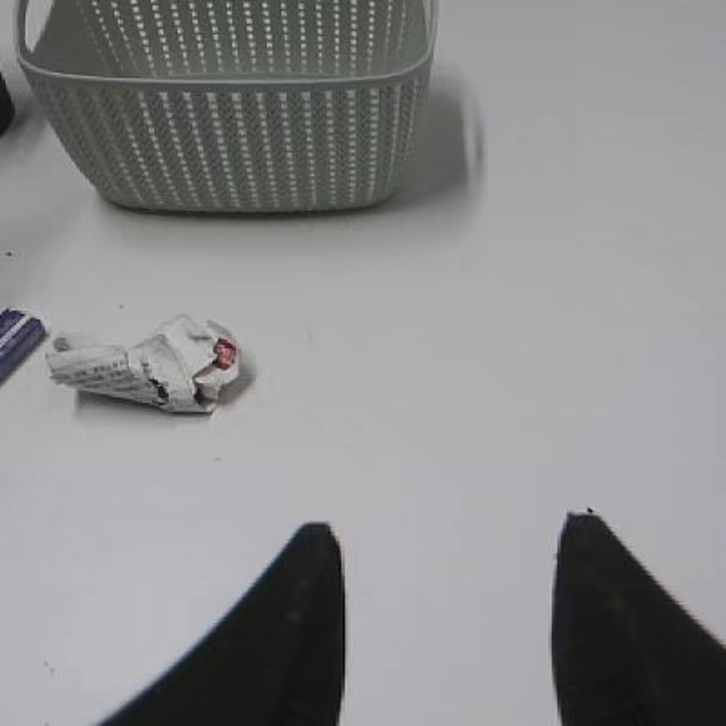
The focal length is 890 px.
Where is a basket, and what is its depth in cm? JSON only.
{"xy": [227, 100], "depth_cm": 42.8}
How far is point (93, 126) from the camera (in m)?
0.44
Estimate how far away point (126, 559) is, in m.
0.37
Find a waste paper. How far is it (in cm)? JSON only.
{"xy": [153, 363], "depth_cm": 40.4}
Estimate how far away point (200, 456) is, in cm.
40.3
